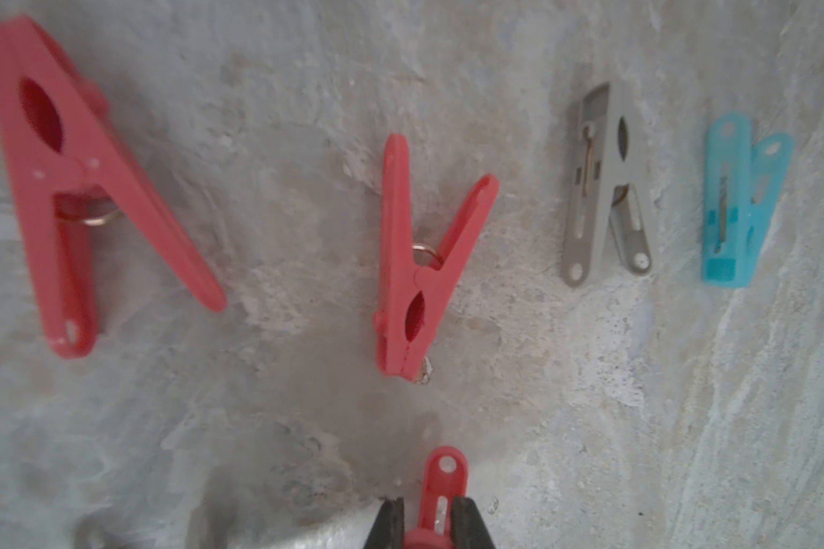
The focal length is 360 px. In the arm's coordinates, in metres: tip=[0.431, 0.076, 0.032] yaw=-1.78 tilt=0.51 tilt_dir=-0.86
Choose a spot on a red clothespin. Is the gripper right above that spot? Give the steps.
Red clothespin: at (446, 470)
Spot straight below the gripper: (426, 510)
Error right in the image ≈ 0.009 m
Error up in the image ≈ 0.004 m
Image right, in the arm's axes = (cos(yaw), sin(yaw)) = (cos(-1.78), sin(-1.78)) = (-0.208, -0.978)
Image up, in the arm's axes = (-sin(yaw), cos(yaw)) = (0.978, -0.208)
Move = error right * image right + error up * image up = 0.009 * (-0.208, -0.978) + 0.004 * (0.978, -0.208) = (0.002, -0.010) m
New position = tip + move = (0.431, 0.076) + (0.002, -0.010) = (0.433, 0.066) m
Distance to move = sqrt(0.002^2 + (-0.010)^2) = 0.010 m
Lined up (within 0.02 m)? 0.010 < 0.02, so yes
